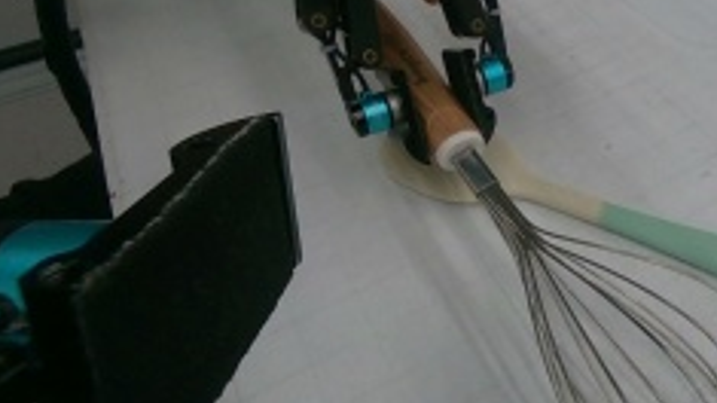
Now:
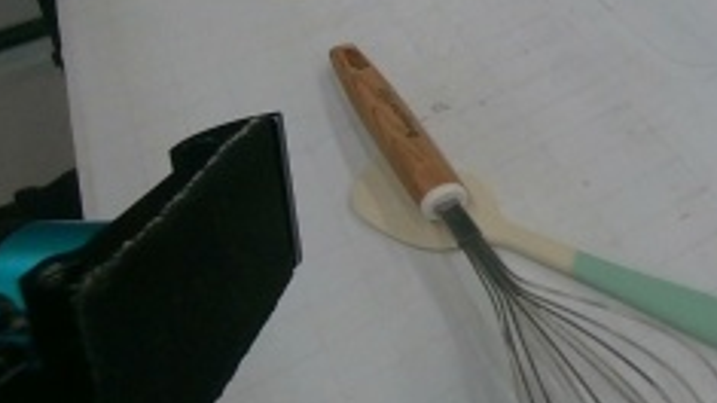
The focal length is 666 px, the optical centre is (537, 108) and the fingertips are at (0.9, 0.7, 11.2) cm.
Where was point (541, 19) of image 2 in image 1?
[556, 5]
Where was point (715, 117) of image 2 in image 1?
out of view
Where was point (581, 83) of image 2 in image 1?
[598, 60]
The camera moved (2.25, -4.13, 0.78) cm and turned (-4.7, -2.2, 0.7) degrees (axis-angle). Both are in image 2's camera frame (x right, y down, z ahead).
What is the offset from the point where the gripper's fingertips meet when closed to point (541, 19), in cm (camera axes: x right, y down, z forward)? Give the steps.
Same point in image 1: (556, 5)
Lens distortion: small
With the camera's turn undone = (556, 5) rotated by (4.7, 2.2, -0.7) degrees = (581, -52)
Shift in y = -52 - 19 = -71 px
Pixels from centre = -52 - 108 = -160 px
Depth = (focal length · move down - pixels from centre · move ahead) / shift = (666 · (-4.13) - (-160) · 0.78) / (-71) = (-2750.58 - (-124.8)) / (-71) = -2625.78 / (-71) = 37.0 cm
Right of the camera = (x - centre x) · depth / focal length = (541 - 537) · 37.0 / 666 = 0.2 cm
Down from the camera = (y - centre y) · depth / focal length = (19 - 108) · 37.0 / 666 = -4.9 cm
From the fingertips = (right, down, depth) - fingertips = (0.2, -4.9, 37.0) - (0.9, 0.7, 11.2) = (-0.7, -5.6, 25.8) cm
Would the fingertips close on that exact spot? no
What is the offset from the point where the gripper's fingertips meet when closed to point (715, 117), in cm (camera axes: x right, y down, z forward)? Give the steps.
Same point in image 1: out of view, so can't triangulate
Estimated depth ≈ 31.4 cm
Right of the camera = (x - centre x) · depth / focal length = (715 - 537) · 31.4 / 666 = 8.4 cm
Down from the camera = (y - centre y) · depth / focal length = (117 - 108) · 31.4 / 666 = 0.4 cm
From the fingertips = (right, down, depth) - fingertips = (8.4, 0.4, 31.4) - (0.9, 0.7, 11.2) = (7.5, -0.3, 20.2) cm
Would the fingertips close on that exact spot? no
